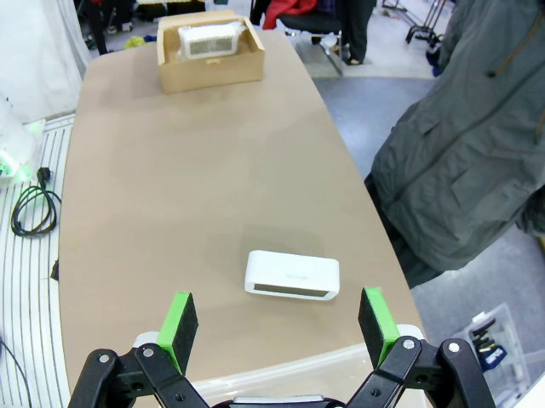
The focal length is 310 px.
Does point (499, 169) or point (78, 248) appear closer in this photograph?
point (499, 169)

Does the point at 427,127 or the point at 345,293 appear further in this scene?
the point at 427,127

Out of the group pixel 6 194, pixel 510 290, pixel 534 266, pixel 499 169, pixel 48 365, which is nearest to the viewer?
pixel 499 169

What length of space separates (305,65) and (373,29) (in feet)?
3.926

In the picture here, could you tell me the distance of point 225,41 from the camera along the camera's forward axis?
712 mm

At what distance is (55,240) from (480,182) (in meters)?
0.898

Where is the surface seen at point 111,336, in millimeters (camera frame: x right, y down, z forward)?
(-255, 198, 414)

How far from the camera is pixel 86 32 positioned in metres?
2.160

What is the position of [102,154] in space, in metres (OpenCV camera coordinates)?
(-0.357, -0.117, 0.576)

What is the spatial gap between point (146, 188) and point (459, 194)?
583 millimetres

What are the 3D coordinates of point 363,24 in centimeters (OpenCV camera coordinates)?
(68.3, -141.5, 199.5)

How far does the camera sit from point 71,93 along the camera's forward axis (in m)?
1.584

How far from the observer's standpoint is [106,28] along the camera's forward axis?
7.153ft

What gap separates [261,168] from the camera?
0.593 metres

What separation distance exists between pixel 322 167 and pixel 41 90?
72.88 inches

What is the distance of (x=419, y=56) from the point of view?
2.575 m

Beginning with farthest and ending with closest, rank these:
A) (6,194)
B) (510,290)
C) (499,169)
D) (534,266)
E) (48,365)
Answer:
(534,266) > (510,290) > (6,194) > (48,365) > (499,169)

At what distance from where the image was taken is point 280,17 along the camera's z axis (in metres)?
1.824

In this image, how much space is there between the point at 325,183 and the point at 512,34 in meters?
0.439

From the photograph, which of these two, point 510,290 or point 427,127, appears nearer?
point 427,127

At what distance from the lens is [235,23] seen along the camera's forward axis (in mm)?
711

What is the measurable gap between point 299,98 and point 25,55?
64.45 inches

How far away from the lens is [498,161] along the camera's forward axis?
41.6 cm
